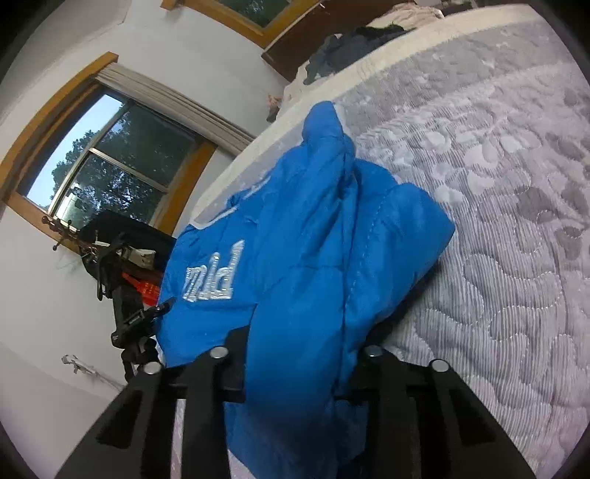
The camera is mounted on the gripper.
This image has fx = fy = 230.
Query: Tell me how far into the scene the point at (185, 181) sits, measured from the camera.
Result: It's about 1.594 metres away.
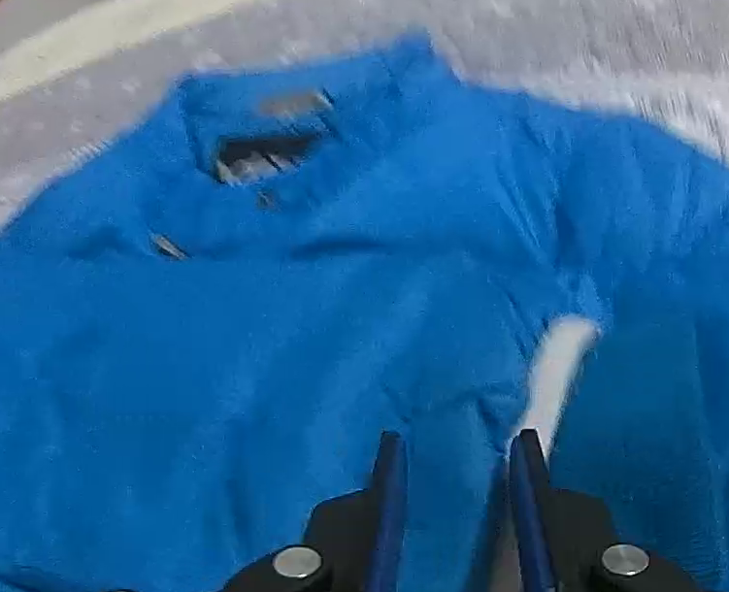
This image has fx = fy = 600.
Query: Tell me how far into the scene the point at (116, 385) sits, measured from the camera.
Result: It's about 0.184 metres away.
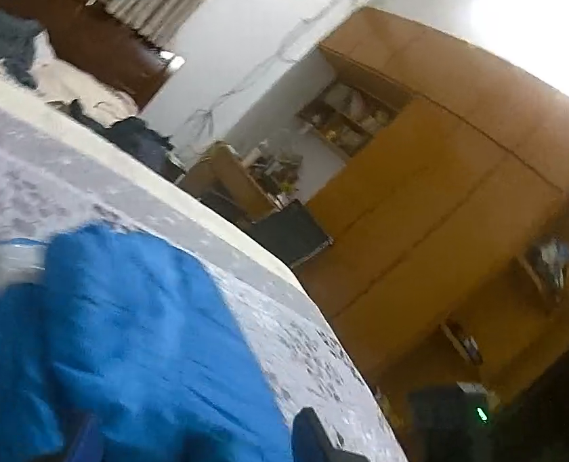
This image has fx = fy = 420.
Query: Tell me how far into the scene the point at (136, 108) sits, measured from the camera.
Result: It's about 2.444 metres away.
